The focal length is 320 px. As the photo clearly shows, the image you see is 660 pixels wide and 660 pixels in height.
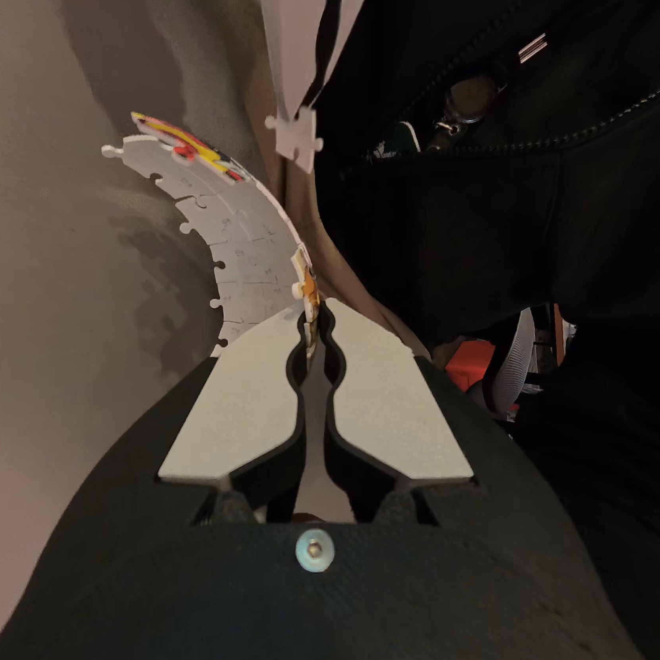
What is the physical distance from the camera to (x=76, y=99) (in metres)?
0.14

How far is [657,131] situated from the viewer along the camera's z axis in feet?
0.53

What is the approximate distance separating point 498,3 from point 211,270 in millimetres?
213

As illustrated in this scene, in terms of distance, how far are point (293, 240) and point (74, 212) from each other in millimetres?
105

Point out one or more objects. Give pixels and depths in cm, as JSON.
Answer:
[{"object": "black jacket", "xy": [513, 196], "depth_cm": 19.1}, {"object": "partly built puzzle ball", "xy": [250, 245], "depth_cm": 15.8}]

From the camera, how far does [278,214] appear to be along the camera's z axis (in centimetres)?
12.3

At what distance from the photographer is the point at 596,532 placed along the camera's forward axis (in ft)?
0.58

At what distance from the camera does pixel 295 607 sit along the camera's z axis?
4.3 cm

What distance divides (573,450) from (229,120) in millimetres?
310

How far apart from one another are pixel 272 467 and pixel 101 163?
0.17 metres

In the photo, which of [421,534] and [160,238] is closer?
[421,534]

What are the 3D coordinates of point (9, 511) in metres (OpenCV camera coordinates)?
(-0.135, 0.076, 0.128)

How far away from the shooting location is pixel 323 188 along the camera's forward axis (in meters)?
0.26

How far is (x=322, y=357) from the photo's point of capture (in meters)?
0.27

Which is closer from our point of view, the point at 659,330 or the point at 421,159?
the point at 421,159

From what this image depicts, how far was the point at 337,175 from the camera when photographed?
0.25 metres

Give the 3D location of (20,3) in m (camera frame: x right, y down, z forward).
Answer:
(-0.128, -0.135, 0.125)

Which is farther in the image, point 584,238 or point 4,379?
point 584,238
